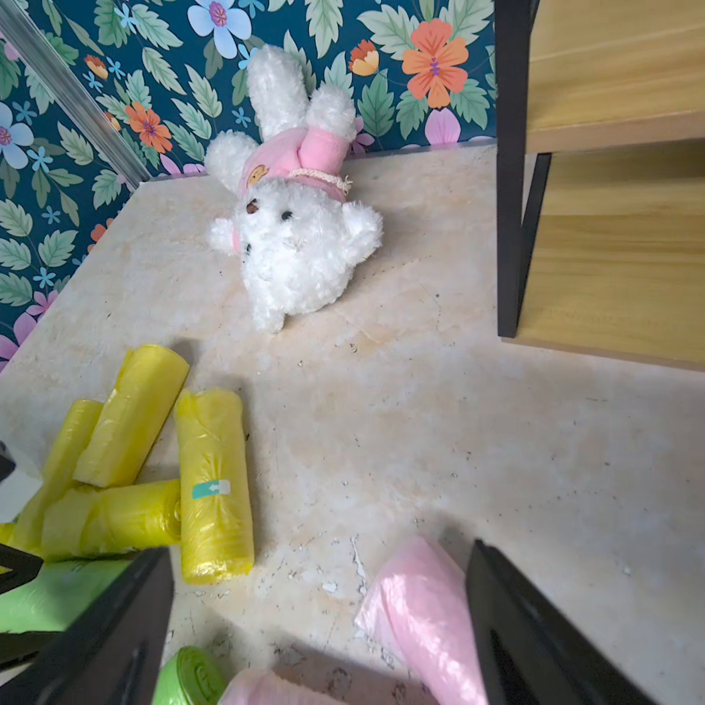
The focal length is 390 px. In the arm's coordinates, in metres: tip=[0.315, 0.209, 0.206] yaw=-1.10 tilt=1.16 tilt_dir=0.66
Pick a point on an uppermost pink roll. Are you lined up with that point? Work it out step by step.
Uppermost pink roll: at (422, 610)
Going straight down, the gripper lands at: (432, 624)
Gap right in the picture ≈ -0.004 m
Gap up in the picture ≈ 0.006 m
Picture right, in the arm's axes = (cos(yaw), sin(yaw)) = (cos(-1.10), sin(-1.10)) = (0.454, -0.891)
Picture up, in the arm's axes = (-sin(yaw), cos(yaw)) = (0.891, 0.454)
Move = gap right × picture right + gap up × picture up = -0.004 × (0.454, -0.891) + 0.006 × (0.891, 0.454) = (0.004, 0.006) m
Goal = tip + move = (0.315, 0.209) + (0.004, 0.006) = (0.319, 0.215) m
Length of the move = √(0.004² + 0.006²) = 0.007 m
Lined up (within 0.02 m)? 0.007 < 0.02, so yes
